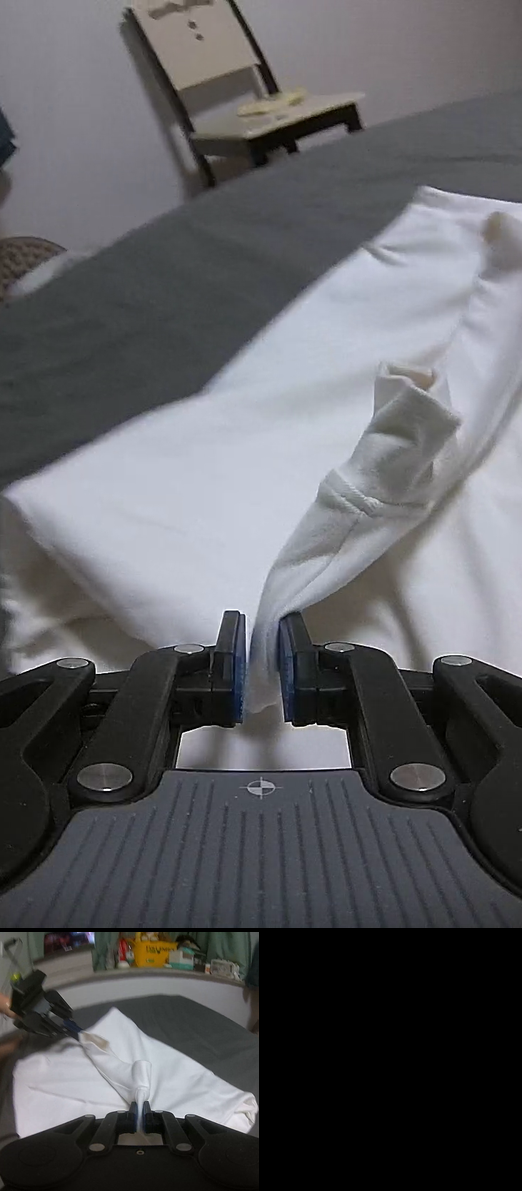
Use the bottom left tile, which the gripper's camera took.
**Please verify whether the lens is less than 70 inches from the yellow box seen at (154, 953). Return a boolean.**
true

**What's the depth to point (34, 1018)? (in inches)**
around 10.5 inches

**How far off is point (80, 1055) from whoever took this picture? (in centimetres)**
around 33.4 centimetres

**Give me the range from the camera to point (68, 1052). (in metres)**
around 0.356 metres

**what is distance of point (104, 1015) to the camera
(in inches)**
around 21.8 inches

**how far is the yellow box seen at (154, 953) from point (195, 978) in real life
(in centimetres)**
around 42.1 centimetres

